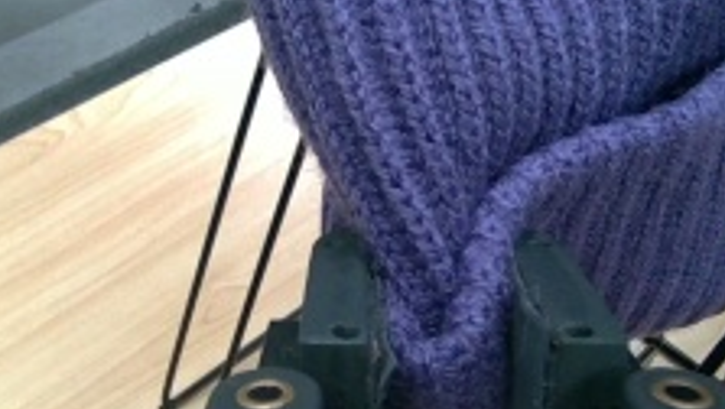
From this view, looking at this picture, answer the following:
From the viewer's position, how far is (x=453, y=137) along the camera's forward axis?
3.41 inches

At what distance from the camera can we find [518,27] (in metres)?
0.090

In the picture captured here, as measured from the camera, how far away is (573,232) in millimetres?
99

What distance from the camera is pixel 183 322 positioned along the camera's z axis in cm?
27.6

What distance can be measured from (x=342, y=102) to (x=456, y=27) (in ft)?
0.055

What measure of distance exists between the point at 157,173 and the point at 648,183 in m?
0.339

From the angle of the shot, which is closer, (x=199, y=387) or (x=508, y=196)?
(x=508, y=196)

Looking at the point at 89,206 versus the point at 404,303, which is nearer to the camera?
the point at 404,303

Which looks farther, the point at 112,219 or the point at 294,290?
the point at 112,219

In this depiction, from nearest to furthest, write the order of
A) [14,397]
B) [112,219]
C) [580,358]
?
[580,358]
[14,397]
[112,219]

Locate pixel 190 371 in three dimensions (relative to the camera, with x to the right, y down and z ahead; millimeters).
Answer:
(-78, 76, 316)

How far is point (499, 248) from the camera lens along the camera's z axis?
0.287 ft

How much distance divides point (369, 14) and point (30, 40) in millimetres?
1596

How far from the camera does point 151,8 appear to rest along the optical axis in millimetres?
1556

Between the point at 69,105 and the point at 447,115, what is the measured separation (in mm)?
1394

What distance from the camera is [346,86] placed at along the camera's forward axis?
8.1cm

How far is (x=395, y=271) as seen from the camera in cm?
8.6

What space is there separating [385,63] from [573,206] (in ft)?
0.112

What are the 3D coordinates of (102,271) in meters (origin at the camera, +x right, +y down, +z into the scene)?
(-0.132, 0.034, 0.355)

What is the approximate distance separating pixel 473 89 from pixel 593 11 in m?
0.030

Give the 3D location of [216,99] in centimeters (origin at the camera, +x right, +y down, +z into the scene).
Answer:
(-9.1, -6.5, 44.3)

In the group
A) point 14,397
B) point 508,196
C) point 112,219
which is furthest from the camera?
point 112,219

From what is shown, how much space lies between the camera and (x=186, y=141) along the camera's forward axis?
0.418 m
